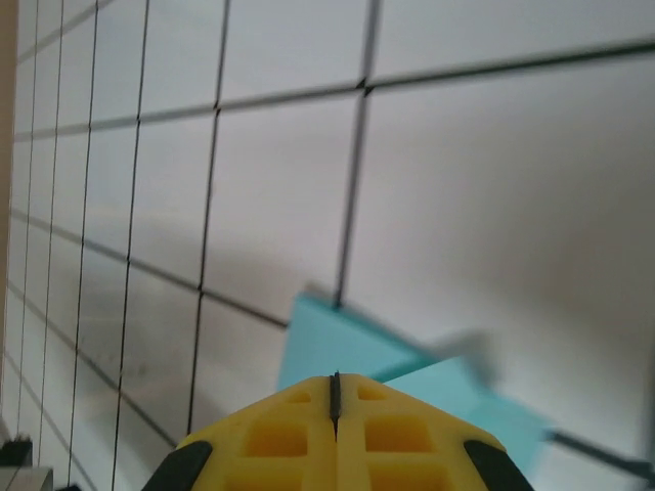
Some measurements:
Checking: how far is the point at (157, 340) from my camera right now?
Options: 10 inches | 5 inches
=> 10 inches
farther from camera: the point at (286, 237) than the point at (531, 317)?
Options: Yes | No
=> Yes
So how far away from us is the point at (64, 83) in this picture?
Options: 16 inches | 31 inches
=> 16 inches
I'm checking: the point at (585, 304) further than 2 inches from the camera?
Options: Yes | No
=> Yes
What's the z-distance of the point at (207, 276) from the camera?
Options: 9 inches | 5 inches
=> 9 inches
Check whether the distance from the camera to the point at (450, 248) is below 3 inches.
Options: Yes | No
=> No
